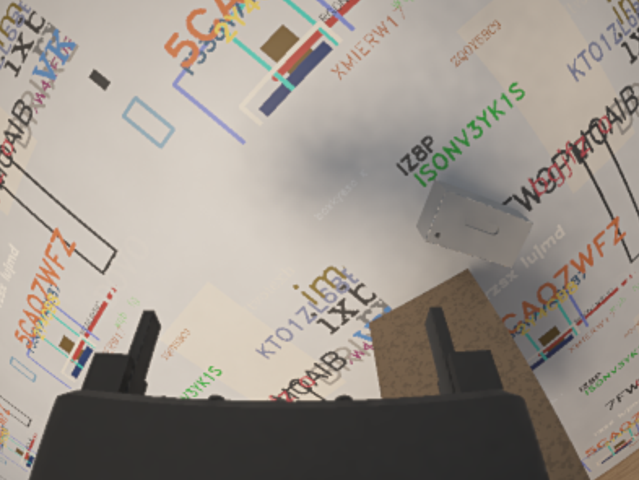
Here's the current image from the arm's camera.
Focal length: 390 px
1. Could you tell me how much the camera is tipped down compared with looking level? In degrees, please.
66 degrees
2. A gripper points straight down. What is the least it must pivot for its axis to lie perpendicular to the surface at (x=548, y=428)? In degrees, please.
90 degrees
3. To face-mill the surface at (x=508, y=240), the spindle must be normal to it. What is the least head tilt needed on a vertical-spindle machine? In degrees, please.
0 degrees
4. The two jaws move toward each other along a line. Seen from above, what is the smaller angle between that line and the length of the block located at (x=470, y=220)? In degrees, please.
16 degrees
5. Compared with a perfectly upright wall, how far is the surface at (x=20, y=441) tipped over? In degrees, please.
90 degrees
